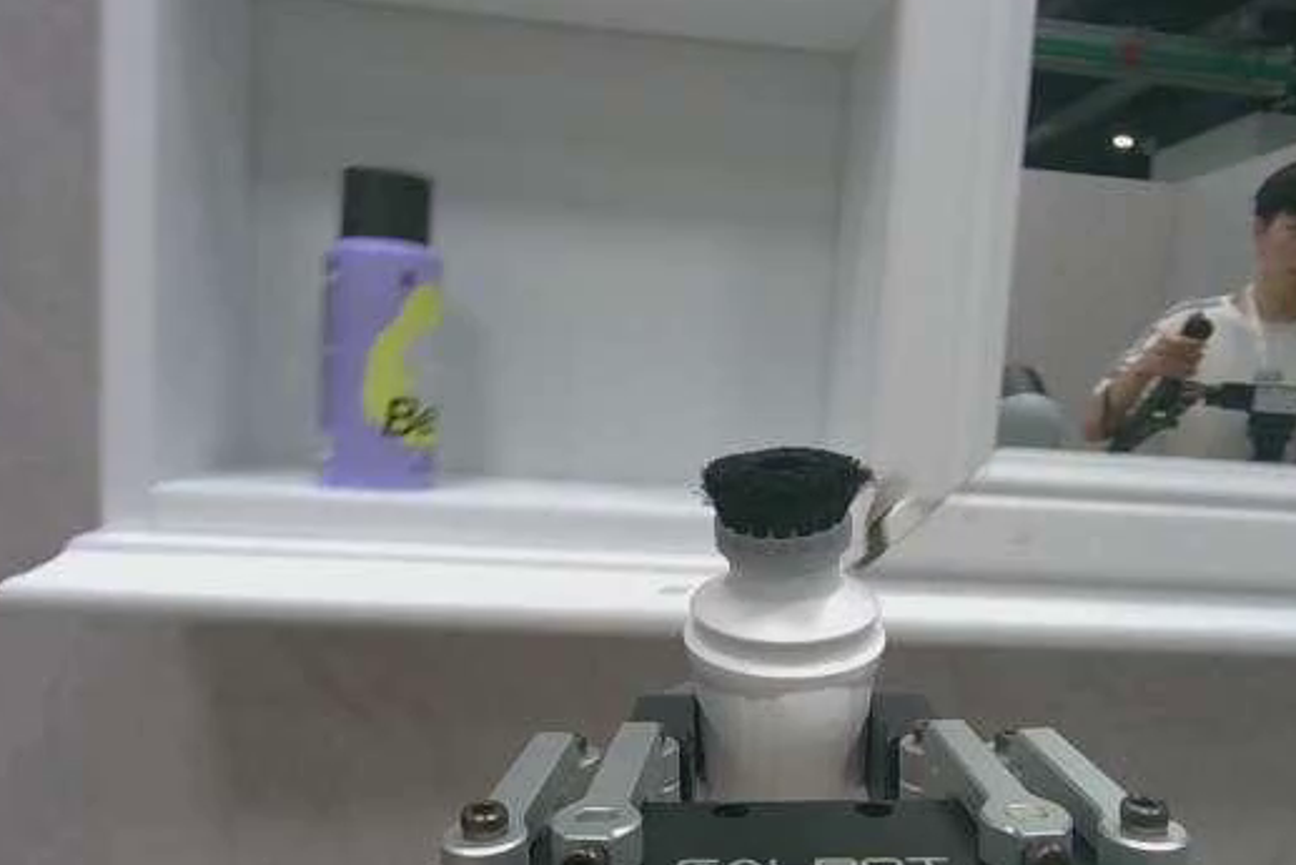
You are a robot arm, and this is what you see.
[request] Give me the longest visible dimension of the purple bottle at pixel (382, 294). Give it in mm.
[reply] ~118 millimeters.
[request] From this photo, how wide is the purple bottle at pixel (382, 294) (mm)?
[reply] ~40 millimeters.
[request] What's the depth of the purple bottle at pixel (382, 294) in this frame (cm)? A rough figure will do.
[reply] ~37 centimeters.
